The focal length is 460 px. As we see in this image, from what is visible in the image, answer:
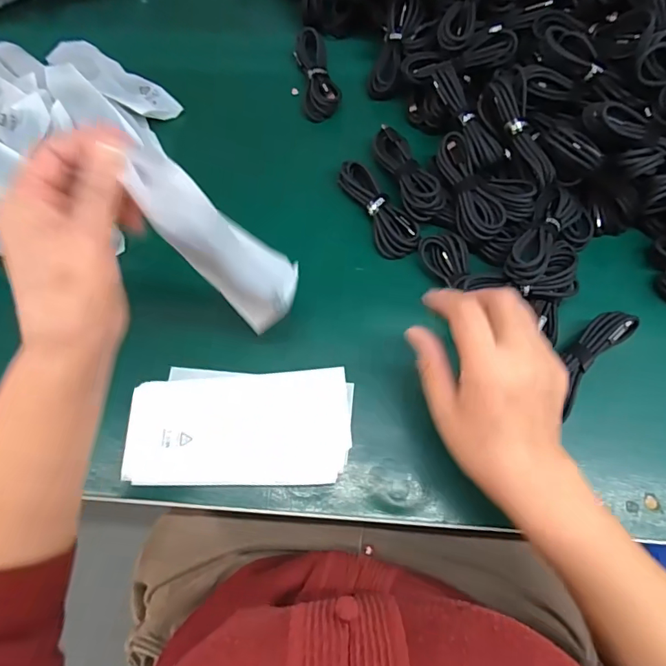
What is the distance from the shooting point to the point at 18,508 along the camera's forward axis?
24.7 cm

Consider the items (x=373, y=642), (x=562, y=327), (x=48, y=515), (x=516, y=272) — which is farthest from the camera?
(x=562, y=327)

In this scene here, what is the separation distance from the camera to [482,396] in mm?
269

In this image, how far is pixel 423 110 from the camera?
476 mm

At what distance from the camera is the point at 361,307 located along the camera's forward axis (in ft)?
1.68

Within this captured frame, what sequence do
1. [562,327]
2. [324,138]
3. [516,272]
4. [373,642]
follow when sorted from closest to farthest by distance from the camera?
[373,642] → [516,272] → [562,327] → [324,138]

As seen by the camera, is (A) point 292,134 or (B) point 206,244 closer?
(B) point 206,244

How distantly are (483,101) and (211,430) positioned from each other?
0.39 m

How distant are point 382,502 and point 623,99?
1.322ft

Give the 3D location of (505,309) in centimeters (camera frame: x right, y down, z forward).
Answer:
(10.6, -1.4, 28.5)

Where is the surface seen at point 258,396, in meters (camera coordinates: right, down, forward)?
(-0.064, 0.055, 0.399)

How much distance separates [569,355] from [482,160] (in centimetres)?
19.4

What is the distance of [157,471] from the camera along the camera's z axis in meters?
0.37

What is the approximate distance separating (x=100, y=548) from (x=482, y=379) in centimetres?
53.3

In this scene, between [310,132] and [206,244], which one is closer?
[206,244]

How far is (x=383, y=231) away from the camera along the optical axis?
1.446 feet

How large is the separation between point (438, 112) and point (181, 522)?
19.63 inches

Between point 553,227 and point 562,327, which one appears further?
point 562,327

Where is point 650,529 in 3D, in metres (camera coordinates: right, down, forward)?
(0.245, 0.151, 0.358)

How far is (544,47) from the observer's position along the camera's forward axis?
42.3 centimetres

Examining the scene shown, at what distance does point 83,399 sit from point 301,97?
0.41 meters

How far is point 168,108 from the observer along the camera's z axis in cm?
49.5

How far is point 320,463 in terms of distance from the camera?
36.9 centimetres
